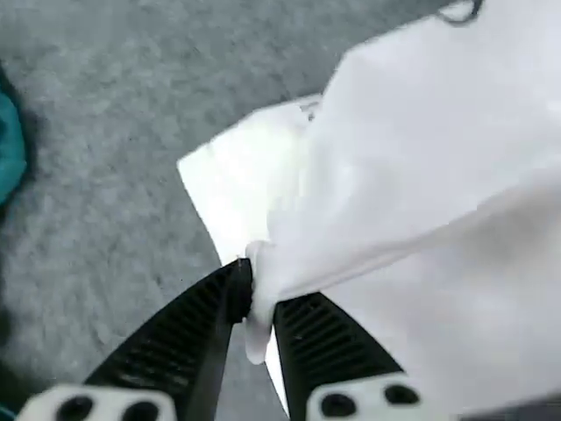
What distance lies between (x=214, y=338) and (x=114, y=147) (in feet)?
0.498

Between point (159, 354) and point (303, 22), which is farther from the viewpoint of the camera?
point (303, 22)

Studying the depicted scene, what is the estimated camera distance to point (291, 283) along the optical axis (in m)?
0.120

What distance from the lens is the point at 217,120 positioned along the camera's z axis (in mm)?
203

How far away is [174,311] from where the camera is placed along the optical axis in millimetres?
101

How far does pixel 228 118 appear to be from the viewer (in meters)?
0.202

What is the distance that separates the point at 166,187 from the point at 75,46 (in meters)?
0.100

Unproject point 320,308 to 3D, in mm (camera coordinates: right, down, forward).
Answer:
(13, 27, 104)

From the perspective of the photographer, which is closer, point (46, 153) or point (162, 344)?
point (162, 344)

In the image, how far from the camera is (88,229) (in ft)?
0.694

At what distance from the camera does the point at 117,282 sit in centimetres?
20.9

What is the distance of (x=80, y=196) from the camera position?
0.214m

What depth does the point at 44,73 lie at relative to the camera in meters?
0.227

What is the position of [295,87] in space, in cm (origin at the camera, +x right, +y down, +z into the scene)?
(1.3, -5.9, 19.8)

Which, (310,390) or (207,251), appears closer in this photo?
(310,390)

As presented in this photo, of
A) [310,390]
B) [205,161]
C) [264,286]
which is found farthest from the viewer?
[205,161]

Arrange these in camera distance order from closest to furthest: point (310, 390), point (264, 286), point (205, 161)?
point (310, 390), point (264, 286), point (205, 161)

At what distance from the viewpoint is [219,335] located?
0.099m

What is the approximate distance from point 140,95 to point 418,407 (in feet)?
0.655

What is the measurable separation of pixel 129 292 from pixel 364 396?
162 millimetres

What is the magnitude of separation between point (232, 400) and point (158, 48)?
18.9 cm

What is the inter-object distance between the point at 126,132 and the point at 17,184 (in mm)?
68

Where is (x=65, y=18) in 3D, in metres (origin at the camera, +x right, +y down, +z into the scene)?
(-0.116, -0.106, 0.226)
